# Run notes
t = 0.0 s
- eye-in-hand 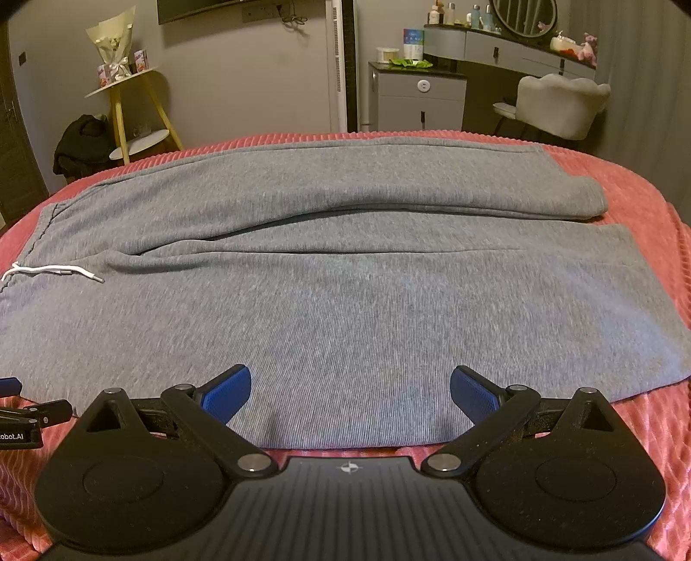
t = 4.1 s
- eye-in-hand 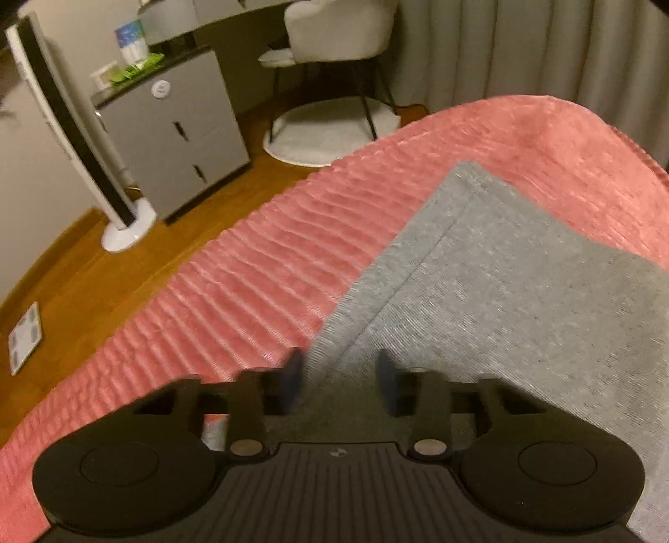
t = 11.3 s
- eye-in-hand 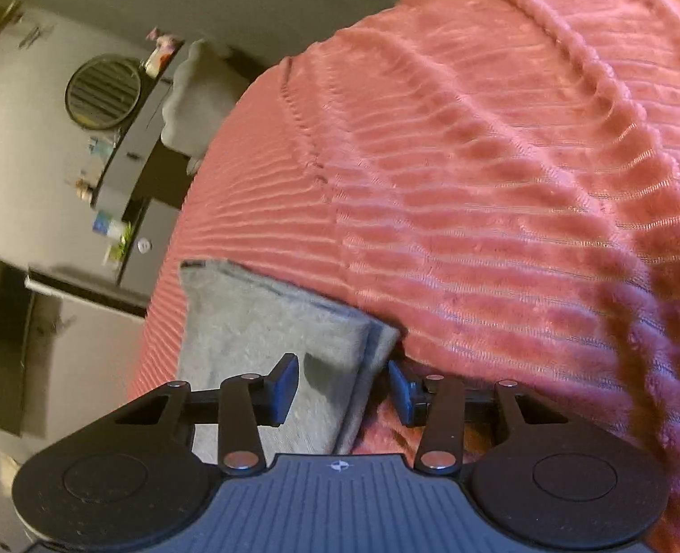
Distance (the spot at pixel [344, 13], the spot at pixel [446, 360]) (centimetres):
121.3
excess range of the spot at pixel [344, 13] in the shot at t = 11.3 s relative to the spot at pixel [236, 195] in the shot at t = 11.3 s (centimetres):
53.1
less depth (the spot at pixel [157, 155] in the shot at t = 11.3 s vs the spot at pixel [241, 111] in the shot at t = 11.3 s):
spot at pixel [241, 111] in the shot at t = 11.3 s
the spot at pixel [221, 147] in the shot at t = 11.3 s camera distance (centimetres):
49.9
